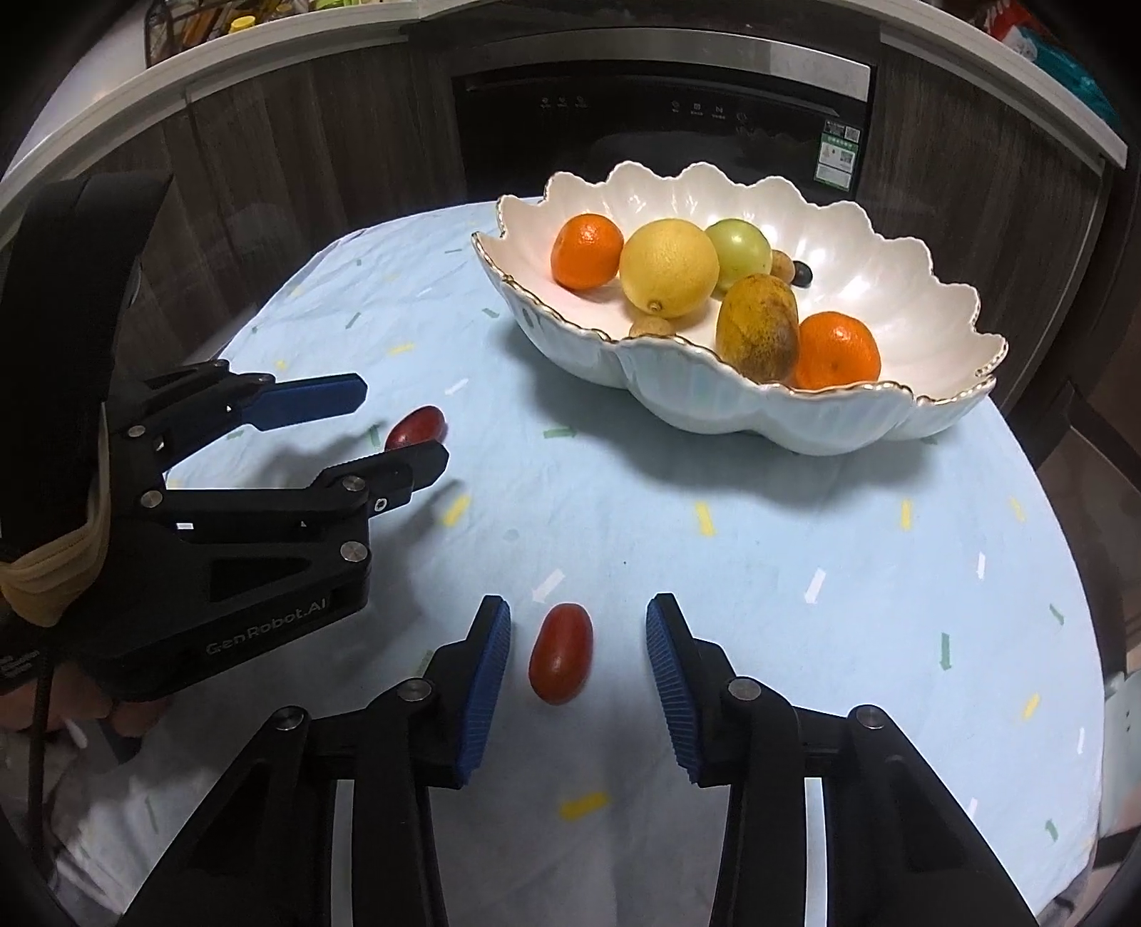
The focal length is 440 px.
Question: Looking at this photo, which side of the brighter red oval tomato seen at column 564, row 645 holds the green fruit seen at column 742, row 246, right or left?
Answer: Right.

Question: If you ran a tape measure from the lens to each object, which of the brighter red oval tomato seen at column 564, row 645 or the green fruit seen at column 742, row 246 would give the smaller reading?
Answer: The brighter red oval tomato.

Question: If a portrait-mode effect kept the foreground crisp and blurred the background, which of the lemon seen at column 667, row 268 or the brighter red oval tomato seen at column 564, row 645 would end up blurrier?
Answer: The lemon.

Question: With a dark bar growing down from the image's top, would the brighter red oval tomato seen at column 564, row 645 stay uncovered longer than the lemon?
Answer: Yes.

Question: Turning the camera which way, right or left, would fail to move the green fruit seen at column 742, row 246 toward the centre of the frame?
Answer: Left.

